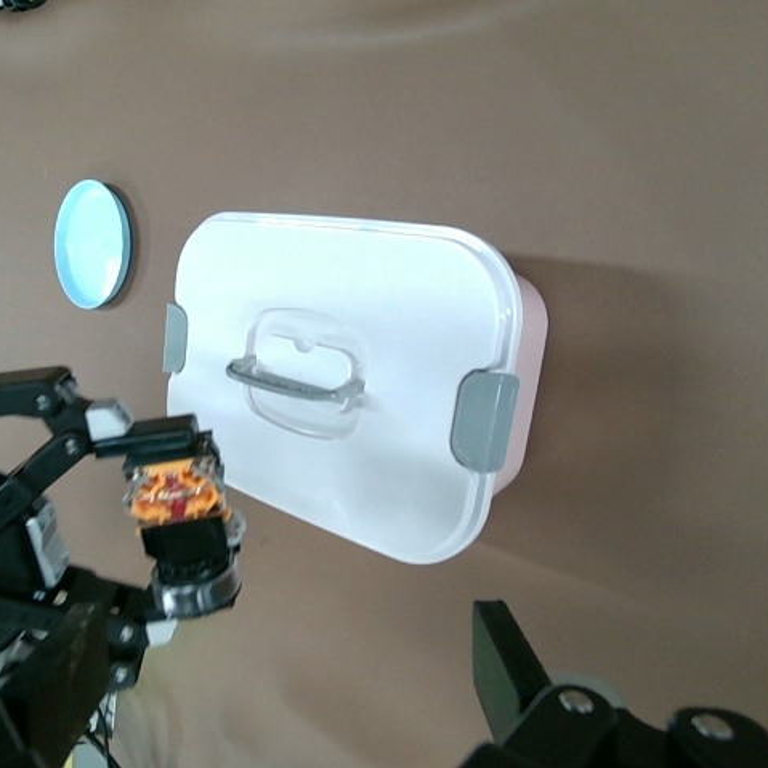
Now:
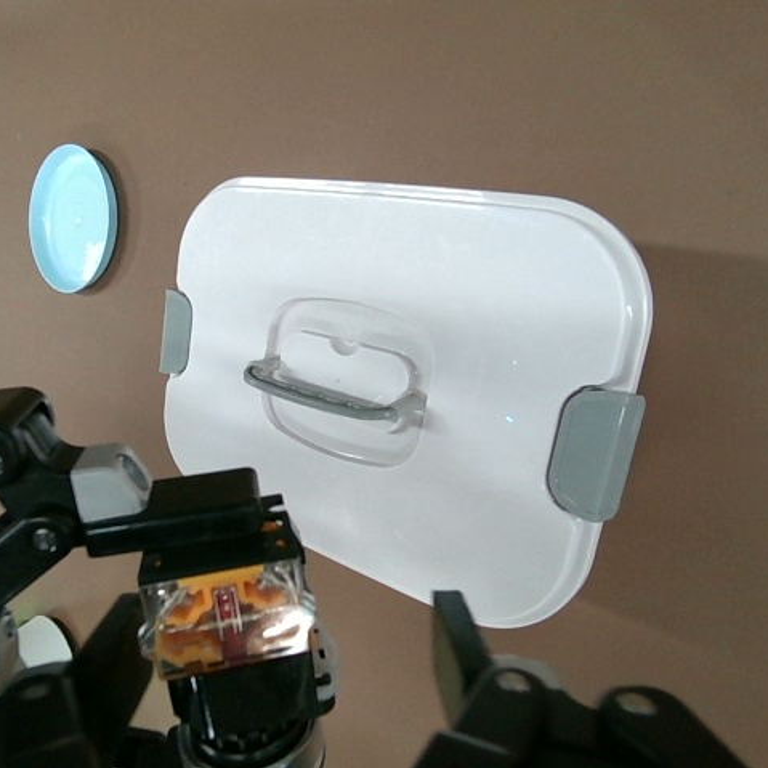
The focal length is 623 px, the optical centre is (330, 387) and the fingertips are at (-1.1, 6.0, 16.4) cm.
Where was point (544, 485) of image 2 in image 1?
[448, 447]
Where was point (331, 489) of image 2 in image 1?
[296, 460]
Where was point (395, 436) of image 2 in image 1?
[343, 416]
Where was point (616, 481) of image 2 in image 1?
[499, 442]
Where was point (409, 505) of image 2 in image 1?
[353, 469]
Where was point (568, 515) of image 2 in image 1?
[466, 469]
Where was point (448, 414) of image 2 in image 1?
[379, 396]
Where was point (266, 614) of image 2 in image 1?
[195, 490]
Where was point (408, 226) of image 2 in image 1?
[346, 251]
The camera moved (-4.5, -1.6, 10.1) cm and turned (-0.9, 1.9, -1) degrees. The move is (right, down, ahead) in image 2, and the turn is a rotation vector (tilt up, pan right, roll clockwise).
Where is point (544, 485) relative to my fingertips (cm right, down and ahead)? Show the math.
Match in image 1: (448, 447)
Lens distortion: small
Corrected for the turn = (448, 447) rotated by (0.9, -1.9, 1) degrees = (426, 439)
Parallax in x = 426 − 544 = -118 px
Pixels from centre = 426 − 330 = 96 px
Depth = (focal length × move right − pixels from centre × move ahead) ÷ parallax = (623 × (-4.5) − 96 × 10.1) ÷ (-118) = (-2803.5 − 969.6) ÷ (-118) = -3773.1 ÷ (-118) = 32.0 cm
Right of the camera = (x − centre x) × depth ÷ focal length = (544 − 330) × 32.0 ÷ 623 = 11.0 cm
Down from the camera = (y − centre y) × depth ÷ focal length = (485 − 387) × 32.0 ÷ 623 = 5.0 cm
From the fingertips = (right, down, depth) − fingertips = (11.0, 5.0, 32.0) − (-1.1, 6.0, 16.4) = (12.1, -1.0, 15.6) cm
Between the fingers? no
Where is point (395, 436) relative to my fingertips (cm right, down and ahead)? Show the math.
Match in image 1: (343, 416)
Lens distortion: small
Corrected for the turn = (343, 416) rotated by (0.9, -1.9, 1) degrees = (322, 406)
Parallax in x = 322 − 395 = -73 px
Pixels from centre = 322 − 330 = -8 px
Depth = (focal length × move right − pixels from centre × move ahead) ÷ parallax = (623 × (-4.5) − (-8) × 10.1) ÷ (-73) = (-2803.5 − (-80.8)) ÷ (-73) = -2722.7 ÷ (-73) = 37.3 cm
Right of the camera = (x − centre x) × depth ÷ focal length = (395 − 330) × 37.3 ÷ 623 = 3.9 cm
Down from the camera = (y − centre y) × depth ÷ focal length = (436 − 387) × 37.3 ÷ 623 = 2.9 cm
From the fingertips = (right, down, depth) − fingertips = (3.9, 2.9, 37.3) − (-1.1, 6.0, 16.4) = (5.0, -3.1, 20.9) cm
Between the fingers? no
